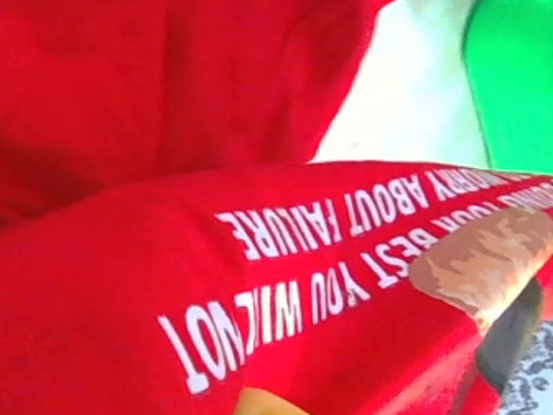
[request] Tell me how far it is between the red t-shirt at (4, 38) and the point at (436, 73).
(a) 332 mm
(b) 556 mm
[reply] (a)
[request] Please tell me the depth of the point at (320, 22) as seen from the camera.
(a) 531 mm
(b) 273 mm
(c) 1035 mm
(d) 140 mm
[reply] (b)
[request] Which of these two is further from the camera: the red t-shirt at (4, 38), the point at (201, 404)?
(a) the red t-shirt at (4, 38)
(b) the point at (201, 404)
[reply] (a)
[request] How far does the point at (265, 61) lie from the point of view of this shot?
(a) 908 mm
(b) 391 mm
(c) 257 mm
(d) 596 mm
[reply] (c)
[request] Depth estimate for the point at (199, 274), please.
(a) 33 mm
(b) 53 mm
(c) 86 mm
(d) 21 mm
[reply] (c)
[request] From the camera's point of view, which is nearer: the point at (33, 317) or the point at (436, 73)?
(a) the point at (33, 317)
(b) the point at (436, 73)
[reply] (a)
[request] I need to know if the point at (84, 2) is closer than 400 mm to the camera.
(a) Yes
(b) No
[reply] (a)
[request] Give the 3D distance separating the point at (199, 274) and the point at (265, 61).
(a) 184 mm
(b) 88 mm
[reply] (a)
